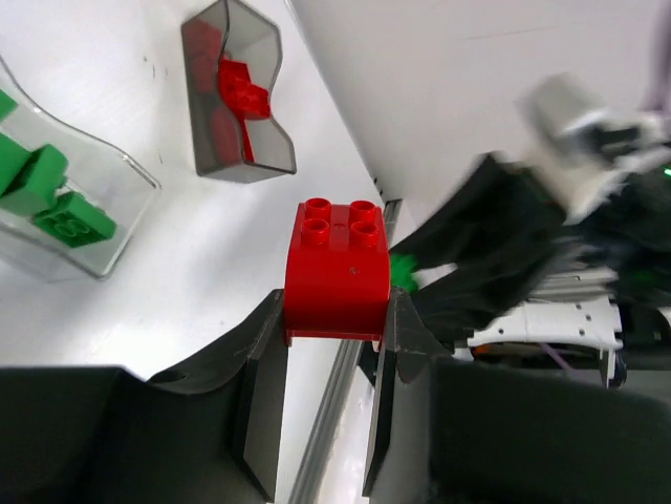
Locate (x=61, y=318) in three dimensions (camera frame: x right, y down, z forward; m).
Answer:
(-0.185, 0.042, 0.276)

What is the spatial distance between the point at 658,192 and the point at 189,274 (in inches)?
14.18

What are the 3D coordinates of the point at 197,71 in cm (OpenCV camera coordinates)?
(-13.1, -17.5, 38.9)

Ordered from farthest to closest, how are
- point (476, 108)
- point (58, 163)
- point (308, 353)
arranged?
point (476, 108), point (308, 353), point (58, 163)

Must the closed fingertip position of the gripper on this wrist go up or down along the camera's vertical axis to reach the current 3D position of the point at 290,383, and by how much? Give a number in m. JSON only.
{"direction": "down", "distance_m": 0.132}

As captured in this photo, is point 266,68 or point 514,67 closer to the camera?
point 266,68

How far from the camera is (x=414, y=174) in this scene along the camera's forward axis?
31.40 inches

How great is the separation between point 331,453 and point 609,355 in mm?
393

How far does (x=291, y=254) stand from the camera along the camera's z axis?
124mm

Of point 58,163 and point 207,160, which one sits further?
point 207,160

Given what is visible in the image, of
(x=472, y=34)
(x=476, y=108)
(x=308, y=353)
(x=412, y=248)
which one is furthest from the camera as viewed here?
(x=476, y=108)

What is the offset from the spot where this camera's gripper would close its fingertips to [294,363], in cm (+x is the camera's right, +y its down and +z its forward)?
(-4.3, 11.1, 33.9)

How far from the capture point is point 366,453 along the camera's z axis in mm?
60

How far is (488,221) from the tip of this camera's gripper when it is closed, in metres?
0.19

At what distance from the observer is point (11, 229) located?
25.7 centimetres

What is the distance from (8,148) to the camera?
0.23 m

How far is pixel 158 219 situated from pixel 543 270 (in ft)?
0.99

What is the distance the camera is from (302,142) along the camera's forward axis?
1.852 ft

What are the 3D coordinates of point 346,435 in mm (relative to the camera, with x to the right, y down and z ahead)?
(15, 245, 560)

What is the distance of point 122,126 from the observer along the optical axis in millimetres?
333

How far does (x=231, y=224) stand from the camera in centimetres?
42.7

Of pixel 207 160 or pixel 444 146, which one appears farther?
pixel 444 146

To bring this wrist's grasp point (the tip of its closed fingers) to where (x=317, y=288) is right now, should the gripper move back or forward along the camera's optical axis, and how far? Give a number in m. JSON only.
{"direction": "back", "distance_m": 0.027}

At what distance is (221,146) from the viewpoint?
378mm

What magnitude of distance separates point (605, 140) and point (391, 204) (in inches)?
24.74

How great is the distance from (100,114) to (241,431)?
1.066ft

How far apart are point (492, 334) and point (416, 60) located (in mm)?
431
